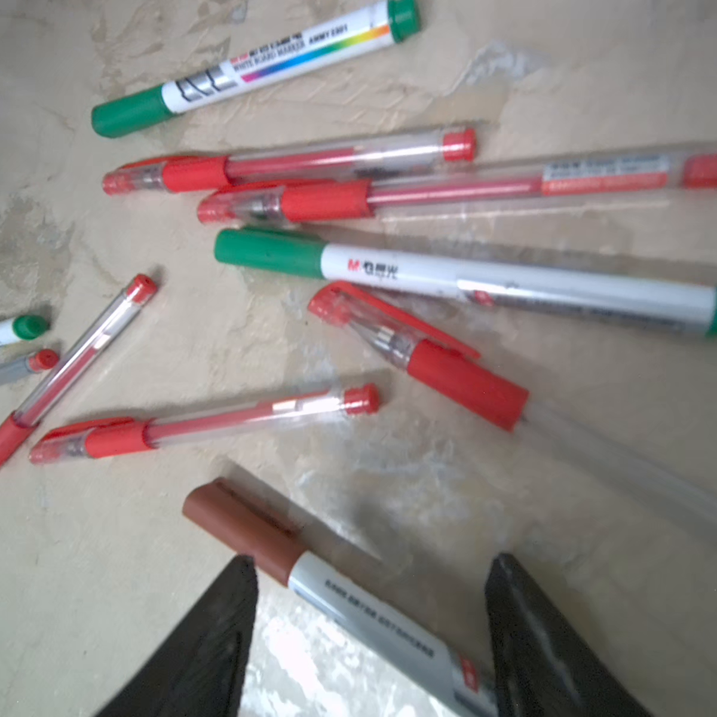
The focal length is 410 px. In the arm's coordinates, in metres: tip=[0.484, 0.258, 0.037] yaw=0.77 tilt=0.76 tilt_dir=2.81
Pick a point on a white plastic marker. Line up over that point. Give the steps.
White plastic marker: pixel (365, 610)
Where the gripper would land: (392, 563)
Gap right in the image ≈ -0.005 m
Gap up in the image ≈ -0.009 m
Image right, in the arm's axes = (cos(yaw), sin(yaw)) = (cos(0.77), sin(0.77)) = (0.718, 0.696)
Image up, in the arm's axes = (-sin(yaw), cos(yaw)) = (-0.696, 0.718)
Move = gap right × image right + gap up × image up = -0.005 × (0.718, 0.696) + (-0.009) × (-0.696, 0.718) = (0.003, -0.010) m
Goal = tip + move = (0.484, 0.258) + (0.003, -0.010) = (0.487, 0.248) m
Distance to move = √(0.003² + (-0.010)²) = 0.010 m
Lined up to begin with (within 0.02 m)? 0.010 < 0.02, so yes
